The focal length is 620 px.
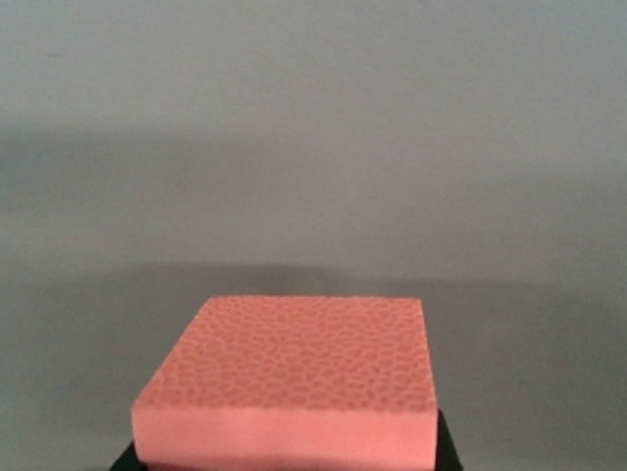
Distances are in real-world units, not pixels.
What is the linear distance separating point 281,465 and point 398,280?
126mm

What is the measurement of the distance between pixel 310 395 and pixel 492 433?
0.16 meters

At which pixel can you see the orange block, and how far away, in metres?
[286,391], 0.123 metres

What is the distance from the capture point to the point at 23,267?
24.5 centimetres

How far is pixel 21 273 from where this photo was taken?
0.25 metres

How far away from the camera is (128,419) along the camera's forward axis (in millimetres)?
264

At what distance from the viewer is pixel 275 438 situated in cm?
11.8

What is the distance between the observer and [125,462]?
0.13 m

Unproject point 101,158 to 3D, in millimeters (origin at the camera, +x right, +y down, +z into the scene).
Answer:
(-78, -28, 229)

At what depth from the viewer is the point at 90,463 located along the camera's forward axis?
0.27m

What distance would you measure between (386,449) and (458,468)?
0.83 inches

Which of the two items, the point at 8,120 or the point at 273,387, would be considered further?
the point at 8,120

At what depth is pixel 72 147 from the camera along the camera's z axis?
229 mm

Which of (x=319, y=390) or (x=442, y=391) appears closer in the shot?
(x=319, y=390)

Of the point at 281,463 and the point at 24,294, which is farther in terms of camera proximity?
the point at 24,294

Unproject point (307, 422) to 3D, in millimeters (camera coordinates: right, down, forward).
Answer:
(-1, 35, 117)

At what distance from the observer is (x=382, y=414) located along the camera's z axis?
0.379ft

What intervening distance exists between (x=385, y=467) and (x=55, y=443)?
20.0 centimetres
